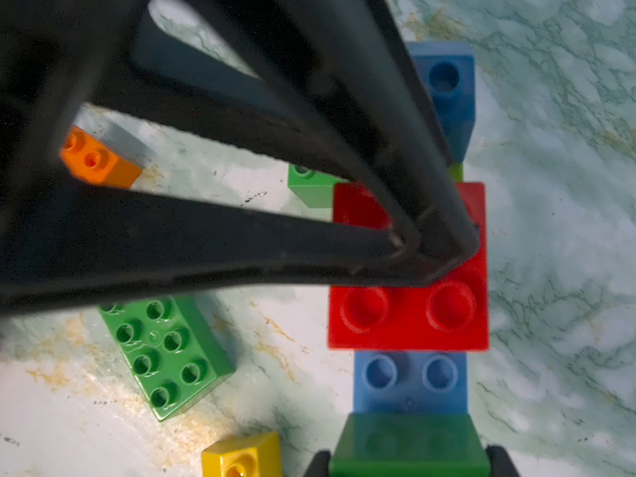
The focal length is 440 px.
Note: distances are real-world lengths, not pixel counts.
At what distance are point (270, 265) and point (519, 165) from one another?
186 millimetres

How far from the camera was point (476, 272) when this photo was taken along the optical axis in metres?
0.082

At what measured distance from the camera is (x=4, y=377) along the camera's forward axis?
9.58 inches

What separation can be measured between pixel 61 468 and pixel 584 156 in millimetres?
292

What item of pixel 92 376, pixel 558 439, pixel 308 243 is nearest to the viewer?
pixel 308 243

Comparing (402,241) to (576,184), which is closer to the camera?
(402,241)

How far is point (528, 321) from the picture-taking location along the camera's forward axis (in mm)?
196

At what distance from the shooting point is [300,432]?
210mm

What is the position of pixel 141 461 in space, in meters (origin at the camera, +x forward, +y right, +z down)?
(0.223, -0.080, 0.097)

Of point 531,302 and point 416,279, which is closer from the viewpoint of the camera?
point 416,279

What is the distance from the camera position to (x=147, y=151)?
0.250 metres

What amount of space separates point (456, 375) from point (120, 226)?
3.03 inches

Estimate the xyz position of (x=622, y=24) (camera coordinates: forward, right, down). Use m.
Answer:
(0.210, 0.166, -0.109)

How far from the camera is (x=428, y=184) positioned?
0.058 metres

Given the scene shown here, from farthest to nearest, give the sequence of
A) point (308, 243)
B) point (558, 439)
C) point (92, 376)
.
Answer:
point (92, 376)
point (558, 439)
point (308, 243)

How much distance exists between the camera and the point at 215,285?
0.216 feet

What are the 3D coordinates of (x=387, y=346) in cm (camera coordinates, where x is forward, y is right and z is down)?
(8.4, 1.4, 2.0)

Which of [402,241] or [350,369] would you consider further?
[350,369]

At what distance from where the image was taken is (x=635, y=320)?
186 millimetres

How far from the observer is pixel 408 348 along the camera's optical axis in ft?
0.272

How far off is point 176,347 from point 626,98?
24.9cm

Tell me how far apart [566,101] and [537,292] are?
3.78 inches
